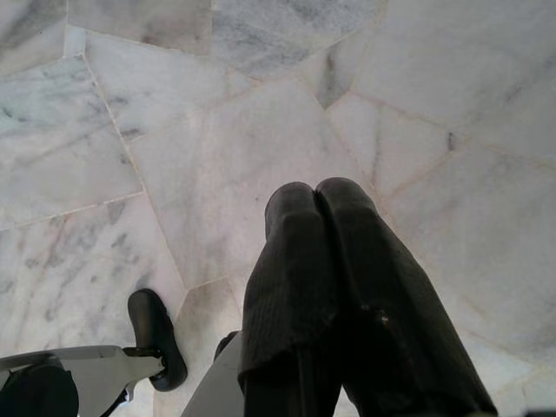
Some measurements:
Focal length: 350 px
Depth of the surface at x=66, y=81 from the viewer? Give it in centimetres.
71.6
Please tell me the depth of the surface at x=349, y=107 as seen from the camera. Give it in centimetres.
63.7
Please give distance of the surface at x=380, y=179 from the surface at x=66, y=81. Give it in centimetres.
66.2
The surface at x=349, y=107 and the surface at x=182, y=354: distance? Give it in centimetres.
55.4
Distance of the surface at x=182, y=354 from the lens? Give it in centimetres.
65.6
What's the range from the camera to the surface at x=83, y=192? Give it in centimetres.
69.8
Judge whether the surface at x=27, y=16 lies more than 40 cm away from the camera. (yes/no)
Yes
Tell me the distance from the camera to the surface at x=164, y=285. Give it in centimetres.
66.7
